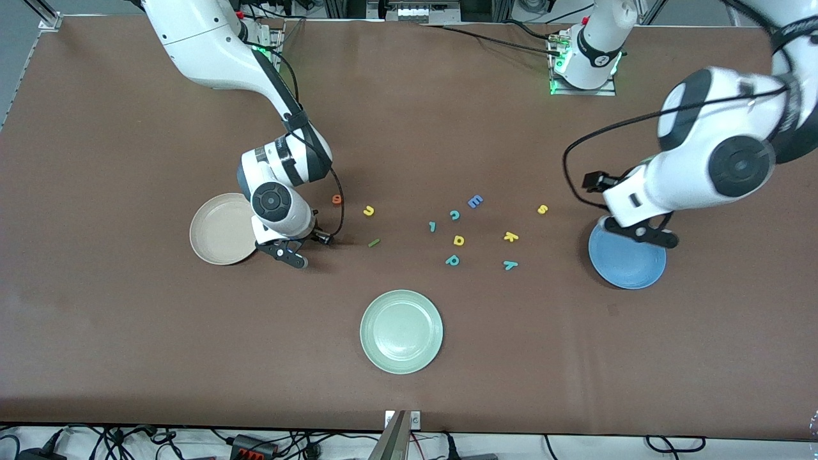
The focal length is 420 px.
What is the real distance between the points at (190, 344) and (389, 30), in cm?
106.8
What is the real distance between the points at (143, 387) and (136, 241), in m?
0.374
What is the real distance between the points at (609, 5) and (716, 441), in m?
1.048
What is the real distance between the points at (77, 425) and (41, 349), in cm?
21.1
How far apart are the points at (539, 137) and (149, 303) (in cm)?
114.0
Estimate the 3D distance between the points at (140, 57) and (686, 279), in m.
1.701
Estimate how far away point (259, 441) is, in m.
0.951
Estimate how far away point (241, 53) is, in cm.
68.9
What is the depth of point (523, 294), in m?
1.062
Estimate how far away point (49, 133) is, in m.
1.215
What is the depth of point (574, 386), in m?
0.983
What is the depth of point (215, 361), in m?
1.006
